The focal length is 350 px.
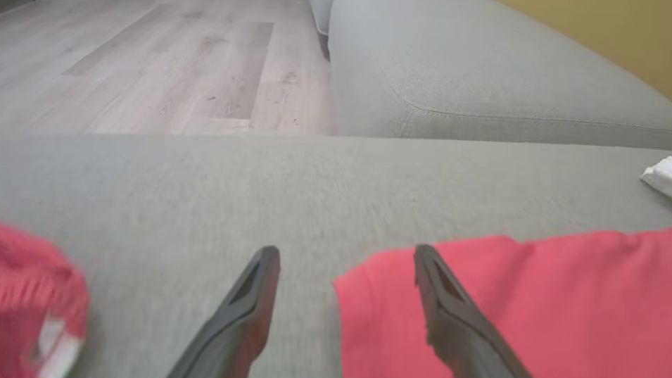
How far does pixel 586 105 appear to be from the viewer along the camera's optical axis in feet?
1.693

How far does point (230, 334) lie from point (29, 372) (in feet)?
0.382

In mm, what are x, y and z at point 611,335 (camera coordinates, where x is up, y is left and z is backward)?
(-69, -132, -151)

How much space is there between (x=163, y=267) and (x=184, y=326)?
41 mm

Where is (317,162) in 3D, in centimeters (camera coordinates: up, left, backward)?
(2.1, 1.4, -27.9)

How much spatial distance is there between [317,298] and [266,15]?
2336mm

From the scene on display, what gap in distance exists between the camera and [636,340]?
149 mm

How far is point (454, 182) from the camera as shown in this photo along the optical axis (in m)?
0.262

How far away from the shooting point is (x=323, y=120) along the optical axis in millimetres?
1167

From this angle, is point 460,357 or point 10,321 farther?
point 10,321

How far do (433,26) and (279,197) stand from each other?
64.5 centimetres

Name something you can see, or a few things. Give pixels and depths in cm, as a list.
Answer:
- jersey [528,312]: 16.1 cm

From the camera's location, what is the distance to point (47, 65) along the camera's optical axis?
1363 millimetres

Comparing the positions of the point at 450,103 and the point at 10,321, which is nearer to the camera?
the point at 10,321

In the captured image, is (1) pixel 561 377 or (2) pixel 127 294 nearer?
(1) pixel 561 377

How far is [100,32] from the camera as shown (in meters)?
1.718

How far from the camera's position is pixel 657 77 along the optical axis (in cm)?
67.6

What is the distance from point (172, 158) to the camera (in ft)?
0.892
